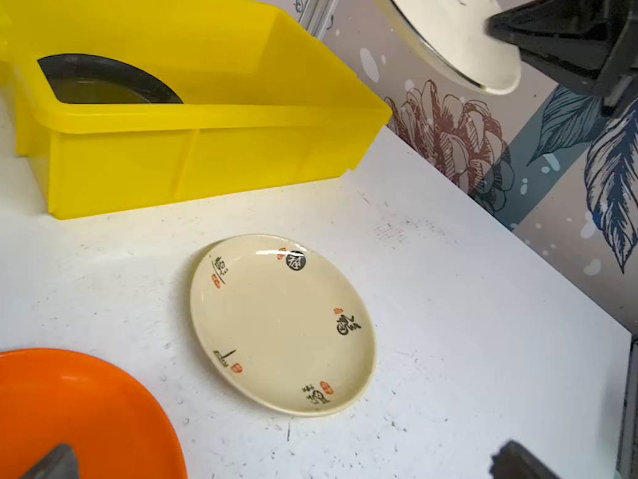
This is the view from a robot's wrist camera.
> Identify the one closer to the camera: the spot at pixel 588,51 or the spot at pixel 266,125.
the spot at pixel 588,51
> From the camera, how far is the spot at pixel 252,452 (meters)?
0.259m
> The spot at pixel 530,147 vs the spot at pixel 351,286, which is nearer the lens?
the spot at pixel 351,286
